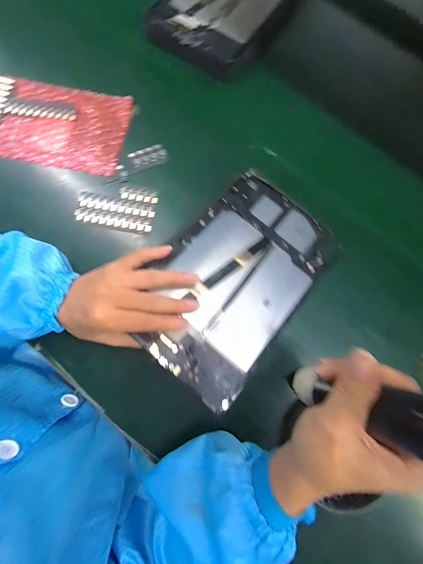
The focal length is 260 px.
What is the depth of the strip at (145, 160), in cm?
36.0
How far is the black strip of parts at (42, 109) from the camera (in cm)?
36.5
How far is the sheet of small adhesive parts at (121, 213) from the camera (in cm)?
34.5
